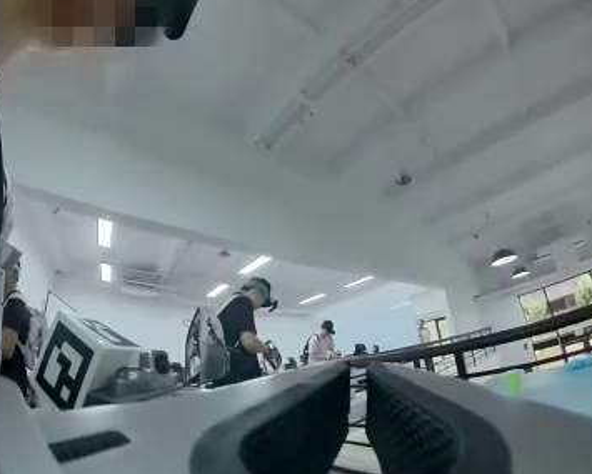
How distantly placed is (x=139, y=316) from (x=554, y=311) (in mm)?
11060

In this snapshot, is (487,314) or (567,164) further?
(487,314)

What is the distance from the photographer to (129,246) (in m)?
5.46

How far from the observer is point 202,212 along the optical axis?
2518 millimetres

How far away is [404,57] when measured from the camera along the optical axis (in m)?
2.24

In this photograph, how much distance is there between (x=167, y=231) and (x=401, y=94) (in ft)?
9.91

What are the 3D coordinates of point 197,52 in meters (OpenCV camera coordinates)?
(-1.026, -1.768, 2.153)

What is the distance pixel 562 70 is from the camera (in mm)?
1893

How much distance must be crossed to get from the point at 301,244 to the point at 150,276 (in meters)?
5.48

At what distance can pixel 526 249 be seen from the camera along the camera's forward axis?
537.0 cm

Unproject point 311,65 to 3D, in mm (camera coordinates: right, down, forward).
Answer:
(88, -1661, 2201)

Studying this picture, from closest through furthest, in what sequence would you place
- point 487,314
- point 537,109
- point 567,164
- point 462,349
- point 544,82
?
1. point 462,349
2. point 544,82
3. point 537,109
4. point 567,164
5. point 487,314

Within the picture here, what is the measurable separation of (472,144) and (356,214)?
7.605ft

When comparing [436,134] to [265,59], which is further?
[436,134]

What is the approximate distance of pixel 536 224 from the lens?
204.52 inches

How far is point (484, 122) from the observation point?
2969 mm

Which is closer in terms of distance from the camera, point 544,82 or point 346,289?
point 544,82

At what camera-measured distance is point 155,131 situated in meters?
2.49

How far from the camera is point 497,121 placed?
9.523ft

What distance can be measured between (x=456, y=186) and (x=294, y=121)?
3573 millimetres

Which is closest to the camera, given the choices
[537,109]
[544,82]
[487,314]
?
[544,82]

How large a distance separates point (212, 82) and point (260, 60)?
1.877ft

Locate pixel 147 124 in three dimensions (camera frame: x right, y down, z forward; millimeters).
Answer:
(-1597, -1162, 2456)
